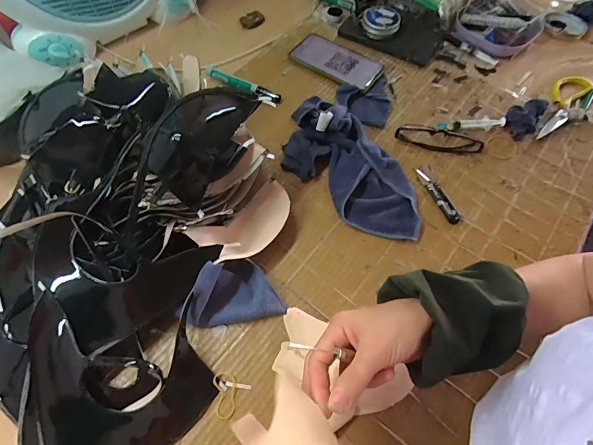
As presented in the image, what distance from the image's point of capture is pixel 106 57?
67.3 centimetres

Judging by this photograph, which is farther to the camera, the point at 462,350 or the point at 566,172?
the point at 566,172

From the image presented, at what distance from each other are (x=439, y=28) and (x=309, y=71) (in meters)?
0.262

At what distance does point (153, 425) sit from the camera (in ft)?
1.276

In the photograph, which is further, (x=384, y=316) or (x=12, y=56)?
(x=12, y=56)

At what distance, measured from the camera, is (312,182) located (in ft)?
1.767

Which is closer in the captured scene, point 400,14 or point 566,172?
point 566,172

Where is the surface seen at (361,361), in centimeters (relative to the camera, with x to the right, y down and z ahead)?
(5.3, 11.4, 29.8)

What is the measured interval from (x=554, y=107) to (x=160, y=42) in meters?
0.735

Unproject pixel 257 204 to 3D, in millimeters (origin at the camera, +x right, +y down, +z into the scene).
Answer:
(-55, -25, 502)

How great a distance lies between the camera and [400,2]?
68.0cm

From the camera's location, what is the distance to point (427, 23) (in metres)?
0.680

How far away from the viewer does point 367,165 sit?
53.1 centimetres

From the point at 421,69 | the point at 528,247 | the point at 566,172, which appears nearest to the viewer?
the point at 528,247

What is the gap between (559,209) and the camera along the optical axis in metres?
0.531

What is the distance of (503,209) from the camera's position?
0.528m

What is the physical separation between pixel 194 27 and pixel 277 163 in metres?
0.382

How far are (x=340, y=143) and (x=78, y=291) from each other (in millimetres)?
398

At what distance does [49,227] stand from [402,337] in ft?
1.331

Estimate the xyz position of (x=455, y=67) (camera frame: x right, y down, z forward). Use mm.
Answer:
(288, -281, 663)

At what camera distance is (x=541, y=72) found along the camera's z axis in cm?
66.3

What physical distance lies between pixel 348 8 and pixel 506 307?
2.156 ft

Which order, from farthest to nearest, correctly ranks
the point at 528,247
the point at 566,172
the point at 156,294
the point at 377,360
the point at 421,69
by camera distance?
the point at 421,69, the point at 566,172, the point at 528,247, the point at 156,294, the point at 377,360
